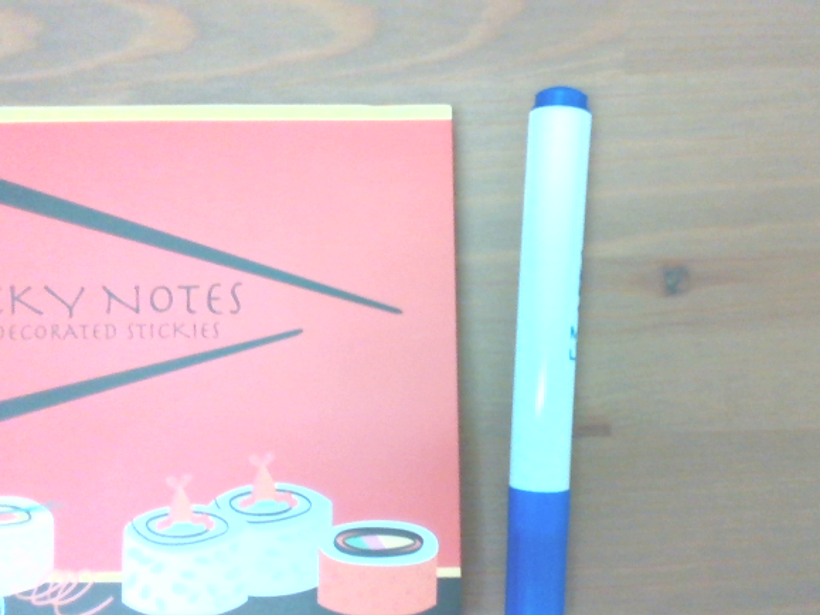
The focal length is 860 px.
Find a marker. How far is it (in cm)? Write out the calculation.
Location: (551, 370)
Endpoints: (515, 361), (576, 364)
Size in the image = √((576 - 515)² + (364 - 361)²) = 61 px
Real size ≈ 1.5 cm
Distance from the camera = focal length · real size / size in the image = 860 · 1.5 / 61 = 21.1 cm
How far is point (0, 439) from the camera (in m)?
0.206
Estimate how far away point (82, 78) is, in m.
0.214
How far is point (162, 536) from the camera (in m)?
0.205
